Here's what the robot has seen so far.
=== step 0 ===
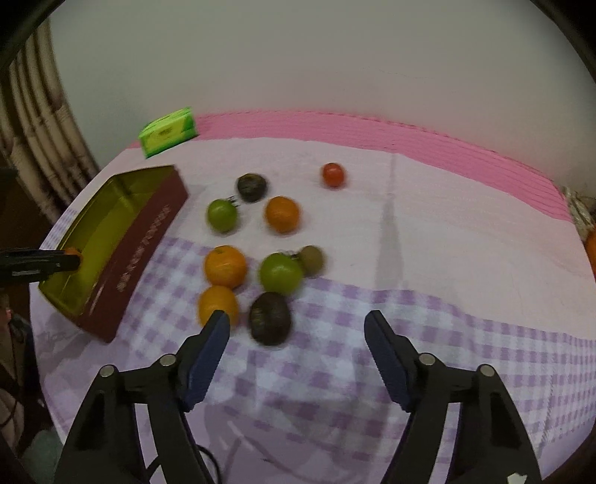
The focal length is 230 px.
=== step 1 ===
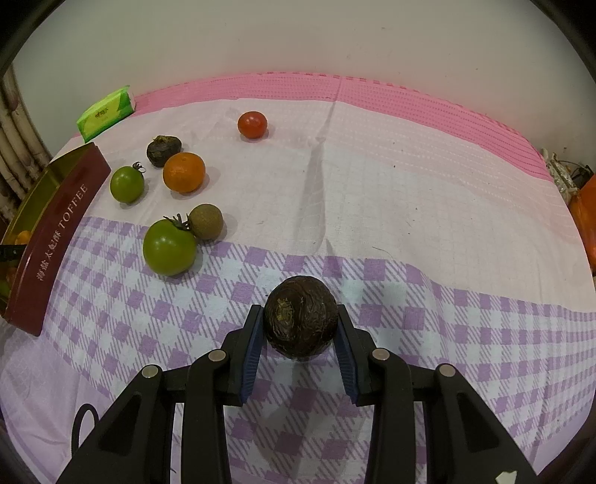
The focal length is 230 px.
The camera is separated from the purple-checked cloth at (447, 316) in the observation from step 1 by 0.123 m.
